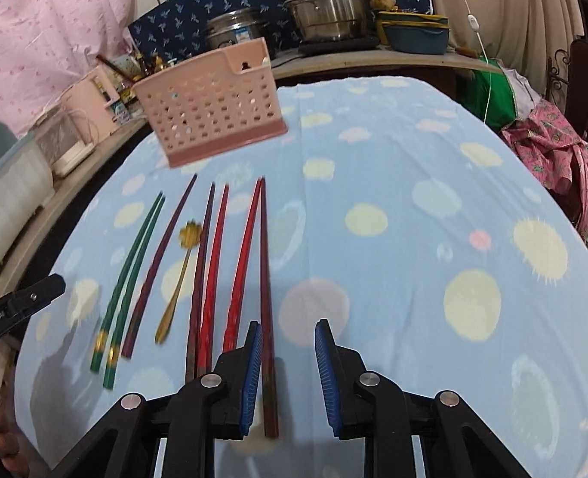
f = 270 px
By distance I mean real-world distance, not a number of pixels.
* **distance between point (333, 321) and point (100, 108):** 0.921 m
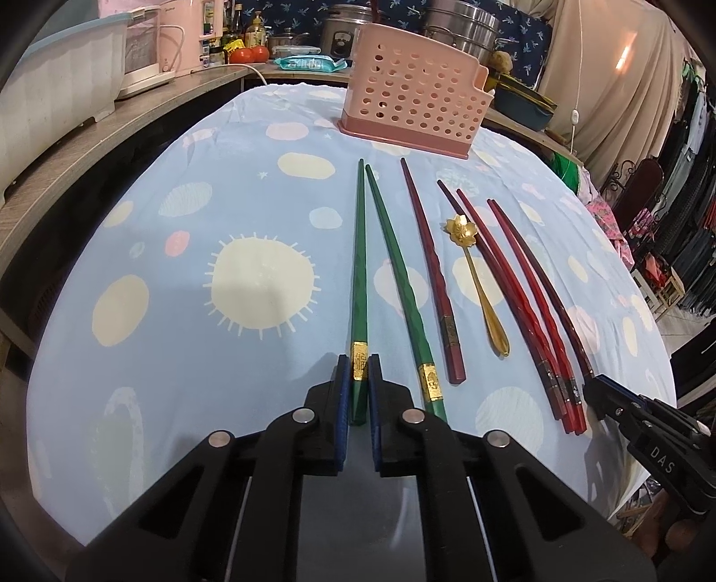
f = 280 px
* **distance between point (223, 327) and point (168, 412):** 0.051 m
